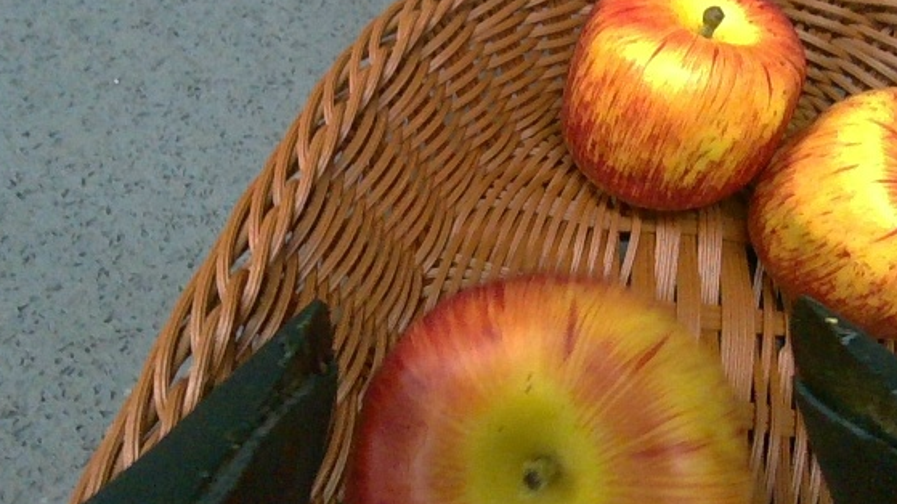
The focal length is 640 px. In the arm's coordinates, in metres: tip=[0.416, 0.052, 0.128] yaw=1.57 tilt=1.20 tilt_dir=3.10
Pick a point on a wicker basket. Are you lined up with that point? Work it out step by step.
Wicker basket: at (421, 178)
Where the gripper would land if lowered straight down: (541, 318)
Offset right in the picture ≈ -0.022 m
Offset up in the picture ≈ 0.077 m
Picture right, in the arm's axes = (cos(yaw), sin(yaw)) = (cos(1.57), sin(1.57)) = (0.001, 1.000)
Picture up, in the arm's axes = (-sin(yaw), cos(yaw)) = (-1.000, 0.001)
Move = offset right × picture right + offset up × picture up = -0.022 × (0.001, 1.000) + 0.077 × (-1.000, 0.001) = (-0.077, -0.022) m
New position = tip + move = (0.416, 0.052) + (-0.077, -0.022) = (0.339, 0.030) m
Length of the move = √((-0.077)² + (-0.022)²) = 0.080 m
Lined up (within 0.02 m)? 0.080 ≥ 0.02, so no
